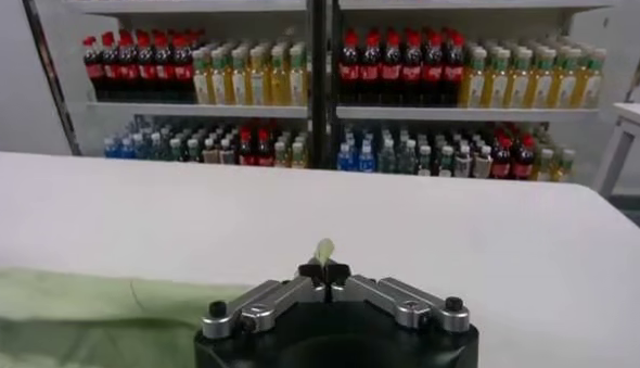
- Tell me by how much the spot at pixel (201, 108) is farther from the camera than the spot at pixel (616, 252). Give it in feet. Digits only.
= 3.0
- the camera and the spot at pixel (248, 150) more than 7 feet apart? Answer yes or no.
= No.
- What is the depth value of the spot at pixel (24, 347), in feet? Digits only.
= 1.0
- For this image, determine the depth of the spot at pixel (174, 132). Give it in feet. Digits only.
= 5.2
- Depth reading at the spot at pixel (205, 45), in feet? Digits only.
= 4.9
- Report the point-to-point distance between the spot at pixel (248, 150) and the spot at pixel (24, 347). Give it in feet. Digits only.
= 3.7
